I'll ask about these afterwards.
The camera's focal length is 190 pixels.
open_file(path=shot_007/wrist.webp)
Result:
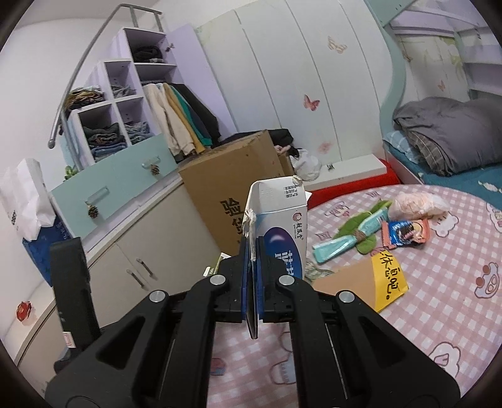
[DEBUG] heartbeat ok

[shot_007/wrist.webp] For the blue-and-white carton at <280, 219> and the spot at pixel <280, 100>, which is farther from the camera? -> the spot at pixel <280, 100>
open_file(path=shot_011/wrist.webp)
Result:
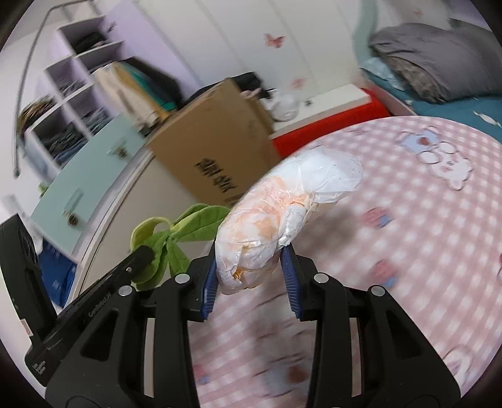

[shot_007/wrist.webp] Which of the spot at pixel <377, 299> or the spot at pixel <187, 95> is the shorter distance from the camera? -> the spot at pixel <377, 299>
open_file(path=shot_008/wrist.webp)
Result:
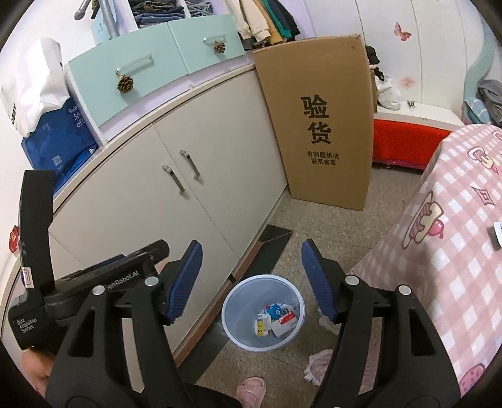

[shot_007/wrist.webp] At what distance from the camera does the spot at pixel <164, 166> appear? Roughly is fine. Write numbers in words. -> one thousand nine millimetres
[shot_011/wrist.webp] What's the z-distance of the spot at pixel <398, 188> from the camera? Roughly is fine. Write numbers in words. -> one hundred eighty millimetres
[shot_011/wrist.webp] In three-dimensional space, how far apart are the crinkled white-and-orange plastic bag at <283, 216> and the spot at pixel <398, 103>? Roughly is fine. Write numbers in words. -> one thousand seventy-three millimetres
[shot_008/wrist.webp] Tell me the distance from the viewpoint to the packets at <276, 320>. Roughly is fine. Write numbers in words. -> six hundred one millimetres
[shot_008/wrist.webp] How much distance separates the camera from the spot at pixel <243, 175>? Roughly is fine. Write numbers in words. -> seven hundred seventy millimetres
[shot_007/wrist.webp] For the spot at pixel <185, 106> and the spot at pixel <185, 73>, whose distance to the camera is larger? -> the spot at pixel <185, 73>
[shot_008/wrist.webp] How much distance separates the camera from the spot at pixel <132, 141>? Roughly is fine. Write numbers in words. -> three hundred ninety millimetres
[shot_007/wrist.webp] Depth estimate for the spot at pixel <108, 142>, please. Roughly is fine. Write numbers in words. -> seven hundred five millimetres
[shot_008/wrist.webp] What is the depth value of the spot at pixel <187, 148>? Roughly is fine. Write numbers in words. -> five hundred thirty-two millimetres
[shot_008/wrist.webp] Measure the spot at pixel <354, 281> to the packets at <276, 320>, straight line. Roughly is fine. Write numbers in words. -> six hundred eighty-six millimetres
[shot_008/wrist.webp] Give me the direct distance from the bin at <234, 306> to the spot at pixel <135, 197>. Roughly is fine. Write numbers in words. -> four hundred forty-five millimetres
